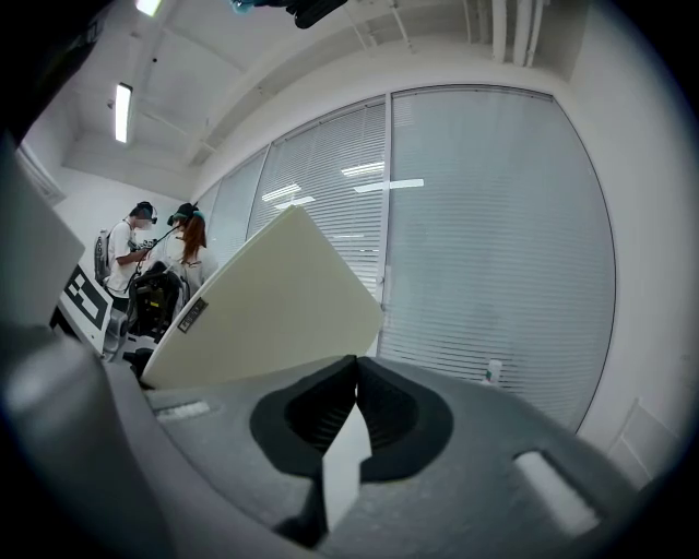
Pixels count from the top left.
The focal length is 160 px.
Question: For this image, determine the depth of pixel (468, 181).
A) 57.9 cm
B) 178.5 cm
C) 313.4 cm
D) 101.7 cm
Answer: A) 57.9 cm

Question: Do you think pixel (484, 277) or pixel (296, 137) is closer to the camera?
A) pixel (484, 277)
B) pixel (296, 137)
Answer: A) pixel (484, 277)

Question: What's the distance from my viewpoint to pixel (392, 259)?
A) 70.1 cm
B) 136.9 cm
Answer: A) 70.1 cm

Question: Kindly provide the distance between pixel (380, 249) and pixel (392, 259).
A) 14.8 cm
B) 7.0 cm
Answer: B) 7.0 cm

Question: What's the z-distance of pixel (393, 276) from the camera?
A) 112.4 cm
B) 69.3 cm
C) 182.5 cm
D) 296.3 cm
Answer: B) 69.3 cm

